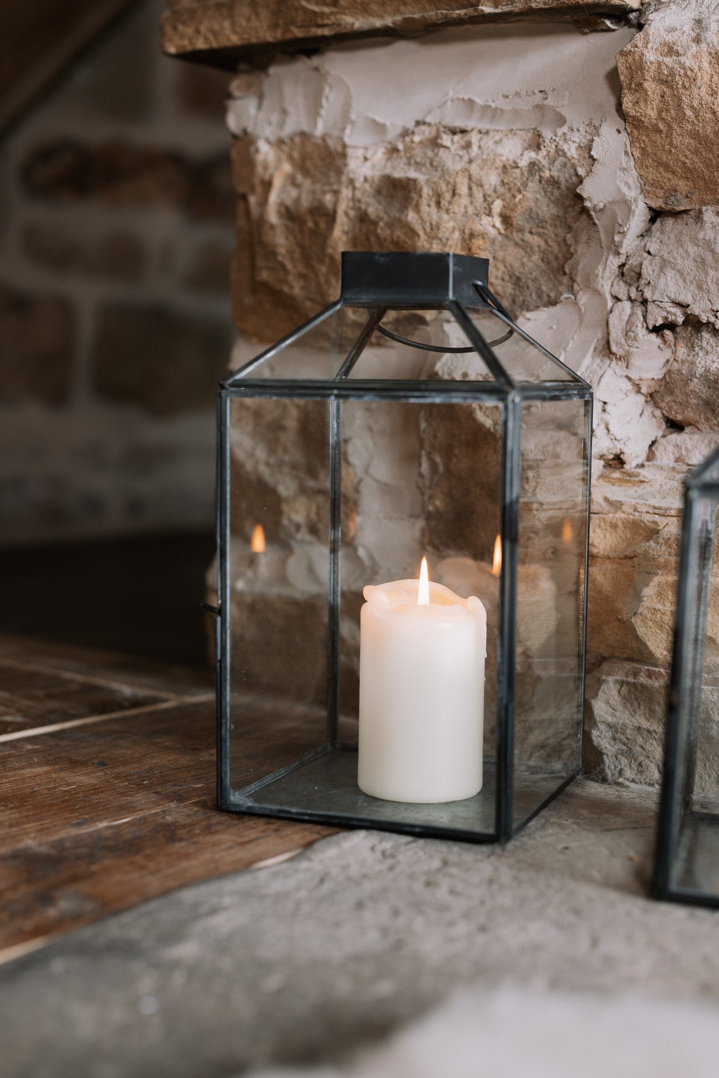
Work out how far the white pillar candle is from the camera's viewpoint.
Close to 89.6 cm.
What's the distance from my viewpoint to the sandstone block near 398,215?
I'd say 103.9 cm.
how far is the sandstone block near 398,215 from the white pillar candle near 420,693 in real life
About 31.7 cm.
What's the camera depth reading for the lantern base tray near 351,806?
The depth is 90.9 cm.
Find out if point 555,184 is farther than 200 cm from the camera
No
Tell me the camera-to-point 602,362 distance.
It's about 98.3 cm away.
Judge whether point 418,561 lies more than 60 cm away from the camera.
Yes
